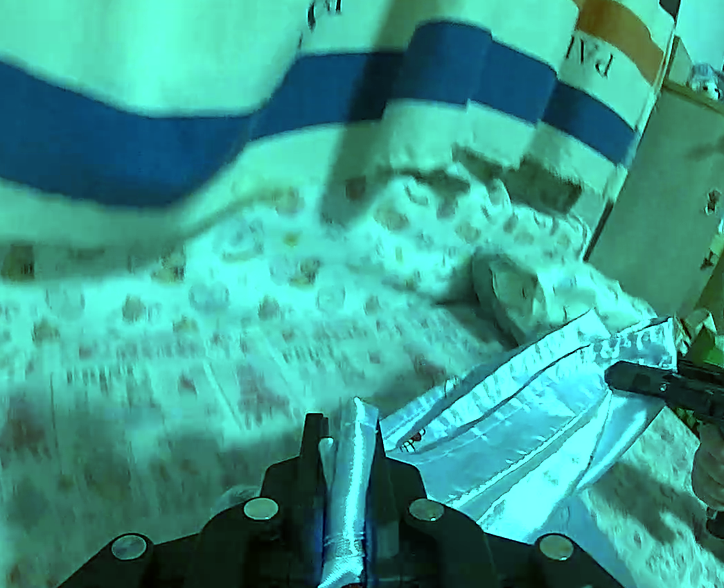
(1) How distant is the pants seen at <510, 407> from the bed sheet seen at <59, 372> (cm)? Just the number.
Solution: 28.5
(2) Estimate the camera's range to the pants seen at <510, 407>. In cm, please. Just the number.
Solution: 19.4
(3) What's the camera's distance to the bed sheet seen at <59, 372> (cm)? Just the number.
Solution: 23.7
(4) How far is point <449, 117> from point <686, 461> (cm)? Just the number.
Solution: 51.3
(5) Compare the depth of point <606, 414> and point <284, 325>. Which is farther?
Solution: point <284, 325>
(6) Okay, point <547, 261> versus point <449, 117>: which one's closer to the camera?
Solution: point <449, 117>
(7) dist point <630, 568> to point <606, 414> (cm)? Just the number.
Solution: 16.5
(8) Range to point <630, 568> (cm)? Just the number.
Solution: 24.1
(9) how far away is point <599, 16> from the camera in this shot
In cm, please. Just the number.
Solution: 38.6
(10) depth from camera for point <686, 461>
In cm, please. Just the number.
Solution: 40.4
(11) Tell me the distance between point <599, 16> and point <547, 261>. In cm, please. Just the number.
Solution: 33.0
